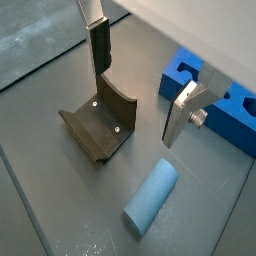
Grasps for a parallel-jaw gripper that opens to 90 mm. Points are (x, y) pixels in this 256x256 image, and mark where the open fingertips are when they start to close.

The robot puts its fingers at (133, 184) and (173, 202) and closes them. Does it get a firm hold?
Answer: Yes

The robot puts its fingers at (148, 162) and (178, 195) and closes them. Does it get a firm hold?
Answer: Yes

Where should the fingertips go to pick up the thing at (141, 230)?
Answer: [[137, 180], [166, 213]]

